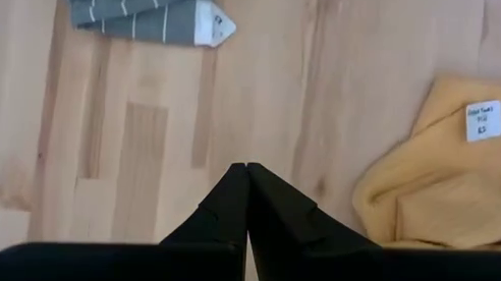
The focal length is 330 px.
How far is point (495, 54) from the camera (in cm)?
33.5
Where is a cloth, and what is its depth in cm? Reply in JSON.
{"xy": [440, 195], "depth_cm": 29.3}
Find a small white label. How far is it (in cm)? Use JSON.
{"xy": [483, 112], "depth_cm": 31.7}
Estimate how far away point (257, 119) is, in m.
0.34
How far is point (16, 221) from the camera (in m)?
0.34
